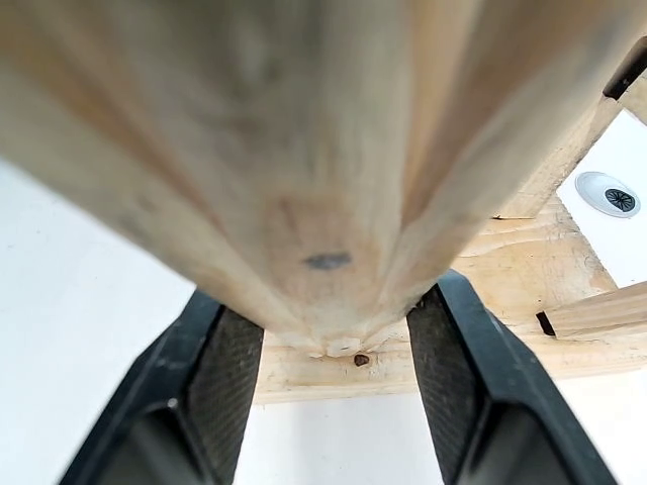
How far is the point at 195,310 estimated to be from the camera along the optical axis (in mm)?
67

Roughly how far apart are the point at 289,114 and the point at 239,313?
4.7cm

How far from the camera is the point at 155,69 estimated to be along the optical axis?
0.116 feet

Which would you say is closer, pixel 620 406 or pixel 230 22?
pixel 230 22

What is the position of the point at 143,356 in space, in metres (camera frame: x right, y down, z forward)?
(-0.037, 0.021, 0.061)

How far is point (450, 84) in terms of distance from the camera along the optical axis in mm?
38

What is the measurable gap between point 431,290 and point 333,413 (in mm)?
101

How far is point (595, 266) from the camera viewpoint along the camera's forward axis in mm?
192

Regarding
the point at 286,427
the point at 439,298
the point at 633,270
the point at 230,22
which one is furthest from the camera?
the point at 633,270

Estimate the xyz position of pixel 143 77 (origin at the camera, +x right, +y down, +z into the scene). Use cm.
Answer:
(-2.2, -2.0, 3.6)

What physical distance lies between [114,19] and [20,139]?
2.0 cm

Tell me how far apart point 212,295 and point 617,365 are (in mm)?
206

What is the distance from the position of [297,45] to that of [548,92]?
0.106ft

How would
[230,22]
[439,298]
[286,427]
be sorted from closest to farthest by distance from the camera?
[230,22] < [439,298] < [286,427]

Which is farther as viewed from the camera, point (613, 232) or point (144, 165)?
point (613, 232)

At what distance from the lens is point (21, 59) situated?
34 mm

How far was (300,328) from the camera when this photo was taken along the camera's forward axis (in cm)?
7.9

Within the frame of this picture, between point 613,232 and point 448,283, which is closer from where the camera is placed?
point 448,283

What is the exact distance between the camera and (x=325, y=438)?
14.3 centimetres

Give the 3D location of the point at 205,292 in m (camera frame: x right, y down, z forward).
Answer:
(-0.026, 0.008, 0.064)

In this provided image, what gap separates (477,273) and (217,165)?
172mm

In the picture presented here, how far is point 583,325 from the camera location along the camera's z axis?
15.8cm

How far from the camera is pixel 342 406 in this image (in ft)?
0.47
